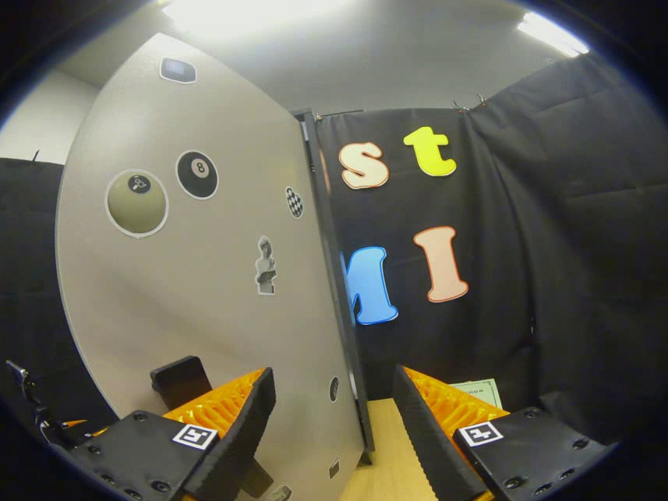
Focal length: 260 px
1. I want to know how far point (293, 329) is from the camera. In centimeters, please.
About 25.6 cm
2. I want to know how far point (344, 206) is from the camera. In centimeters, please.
About 85.0 cm
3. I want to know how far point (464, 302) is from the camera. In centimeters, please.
About 77.1 cm
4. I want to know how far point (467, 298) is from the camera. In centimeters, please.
About 77.2 cm
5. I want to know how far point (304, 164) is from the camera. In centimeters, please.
About 38.3 cm
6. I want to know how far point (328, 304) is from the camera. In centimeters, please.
About 35.7 cm
